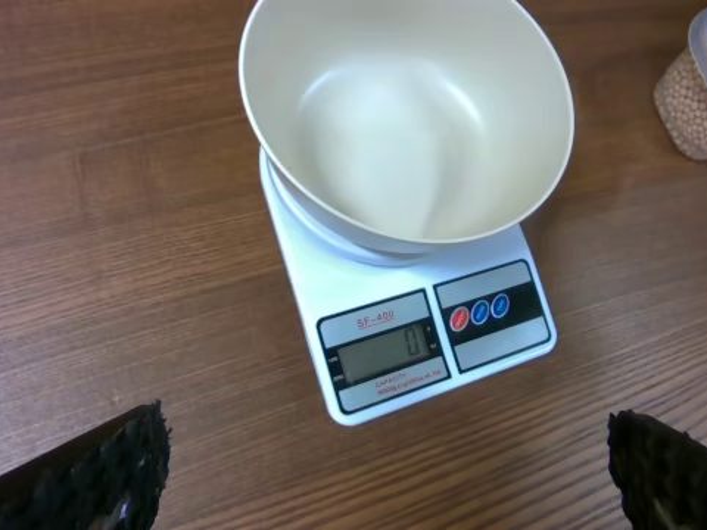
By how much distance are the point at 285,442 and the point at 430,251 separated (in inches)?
5.35

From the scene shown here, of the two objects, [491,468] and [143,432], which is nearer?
[143,432]

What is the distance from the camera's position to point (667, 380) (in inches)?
12.25

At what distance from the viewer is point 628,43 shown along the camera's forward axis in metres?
0.40

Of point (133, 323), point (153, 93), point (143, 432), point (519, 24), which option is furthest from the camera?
point (153, 93)

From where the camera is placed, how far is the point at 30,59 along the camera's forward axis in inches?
12.44

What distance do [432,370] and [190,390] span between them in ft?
0.44

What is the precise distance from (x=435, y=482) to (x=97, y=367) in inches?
7.77

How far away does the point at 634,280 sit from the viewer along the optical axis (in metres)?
0.33

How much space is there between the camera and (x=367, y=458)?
0.27 m

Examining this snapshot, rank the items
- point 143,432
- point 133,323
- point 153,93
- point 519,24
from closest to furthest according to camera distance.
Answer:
point 143,432, point 519,24, point 133,323, point 153,93

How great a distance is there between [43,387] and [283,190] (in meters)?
0.16

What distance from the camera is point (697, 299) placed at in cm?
33.3

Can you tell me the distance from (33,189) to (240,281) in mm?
129

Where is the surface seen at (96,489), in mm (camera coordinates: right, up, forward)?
(-40, -35, 79)

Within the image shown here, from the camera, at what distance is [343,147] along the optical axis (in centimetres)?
28.5

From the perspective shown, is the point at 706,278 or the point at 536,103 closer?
the point at 536,103

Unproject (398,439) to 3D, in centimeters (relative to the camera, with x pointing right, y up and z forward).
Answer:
(2.7, -10.2, 27.8)

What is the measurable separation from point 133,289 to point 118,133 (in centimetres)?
10.1

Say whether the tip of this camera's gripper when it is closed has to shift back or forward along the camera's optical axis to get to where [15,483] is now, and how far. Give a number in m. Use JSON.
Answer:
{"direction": "back", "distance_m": 0.027}

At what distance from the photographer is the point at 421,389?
0.27 m

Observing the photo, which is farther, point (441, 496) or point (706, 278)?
point (706, 278)

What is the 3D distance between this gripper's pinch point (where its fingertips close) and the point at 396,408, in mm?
181

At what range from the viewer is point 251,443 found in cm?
26.7

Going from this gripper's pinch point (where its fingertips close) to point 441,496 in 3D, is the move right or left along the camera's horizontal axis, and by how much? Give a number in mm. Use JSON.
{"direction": "right", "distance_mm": 43}

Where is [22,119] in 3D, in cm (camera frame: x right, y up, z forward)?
(-19.6, 8.7, 30.4)

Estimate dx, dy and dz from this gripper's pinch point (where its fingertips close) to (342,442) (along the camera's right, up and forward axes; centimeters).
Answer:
(-1.4, -6.7, 17.8)
